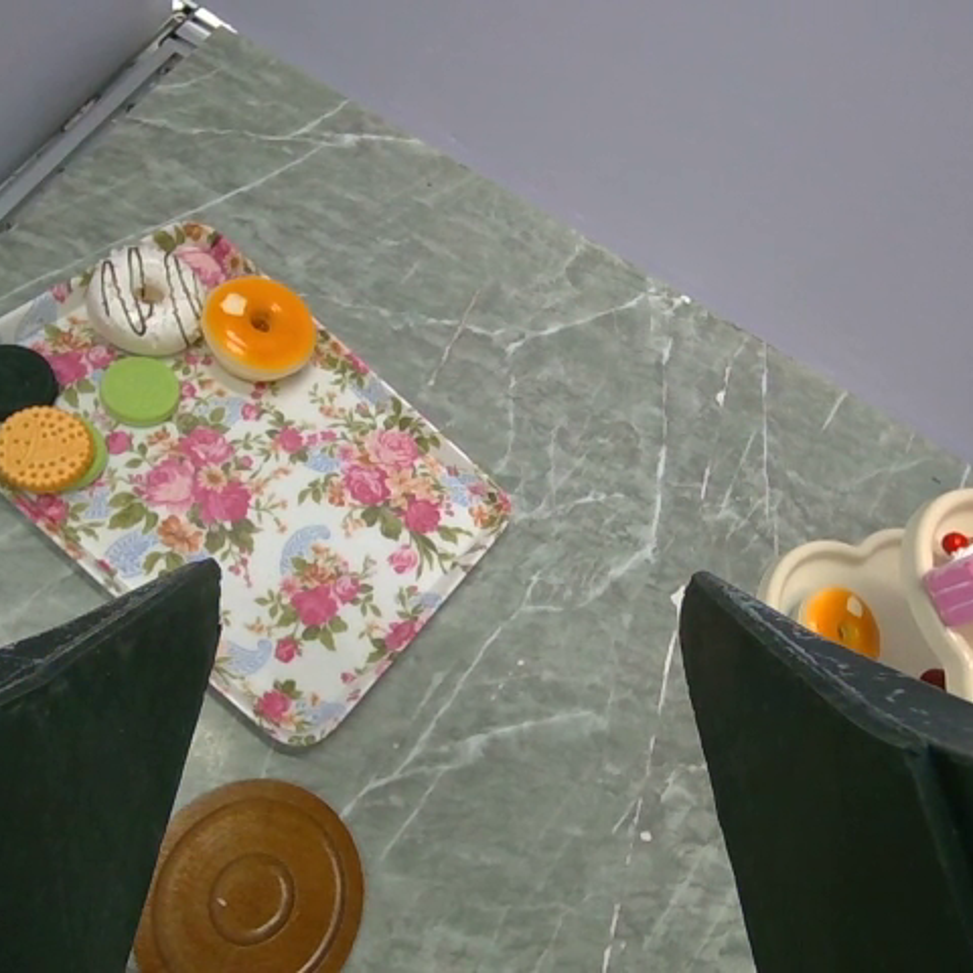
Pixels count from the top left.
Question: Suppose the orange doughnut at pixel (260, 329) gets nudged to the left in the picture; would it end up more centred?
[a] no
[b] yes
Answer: [a] no

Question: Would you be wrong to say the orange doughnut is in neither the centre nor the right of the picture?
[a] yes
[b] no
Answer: [b] no

